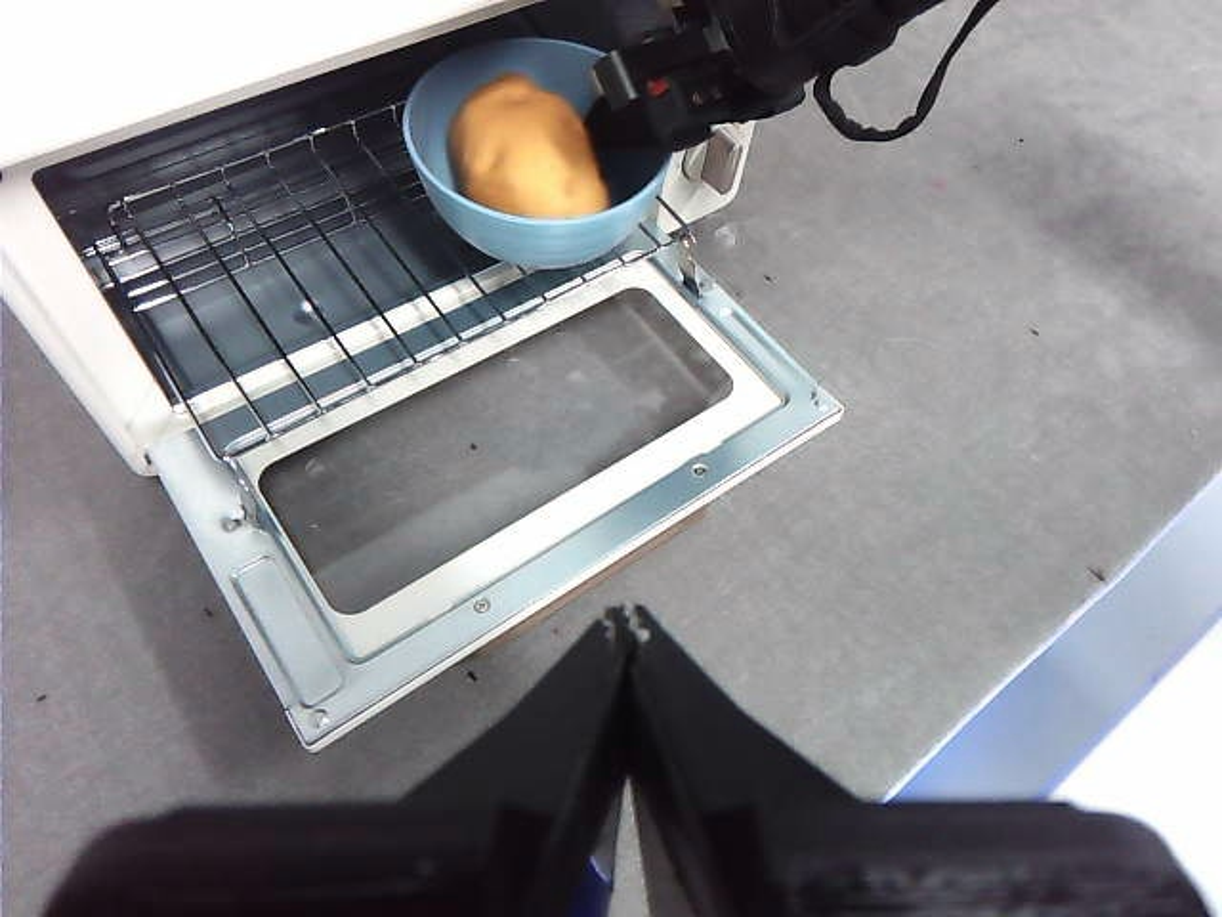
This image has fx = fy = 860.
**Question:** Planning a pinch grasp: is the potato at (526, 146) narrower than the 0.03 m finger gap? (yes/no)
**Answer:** No.

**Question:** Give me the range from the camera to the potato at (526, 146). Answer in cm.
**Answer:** Around 38.5 cm.

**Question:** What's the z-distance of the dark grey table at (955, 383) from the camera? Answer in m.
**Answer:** Around 0.506 m.

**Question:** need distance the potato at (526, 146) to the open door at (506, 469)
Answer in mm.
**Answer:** Around 160 mm.

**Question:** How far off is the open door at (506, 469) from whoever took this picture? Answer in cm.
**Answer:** Around 45.2 cm.

